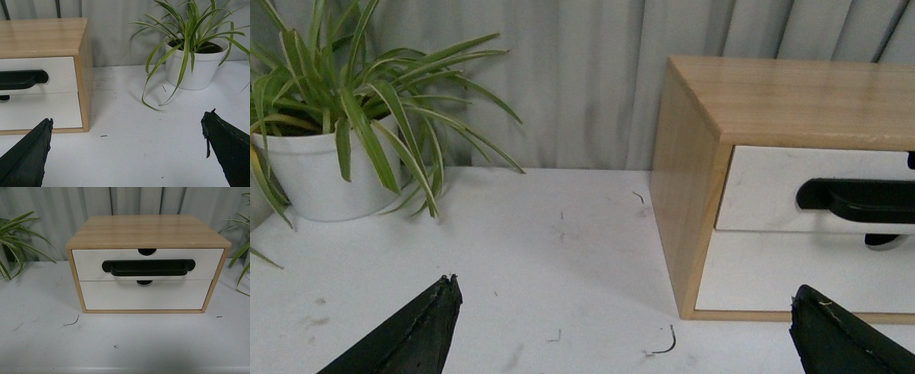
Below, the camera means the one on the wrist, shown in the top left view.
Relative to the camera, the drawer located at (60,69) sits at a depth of 34.6 cm.
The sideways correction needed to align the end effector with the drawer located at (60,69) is 9.1 cm to the left.
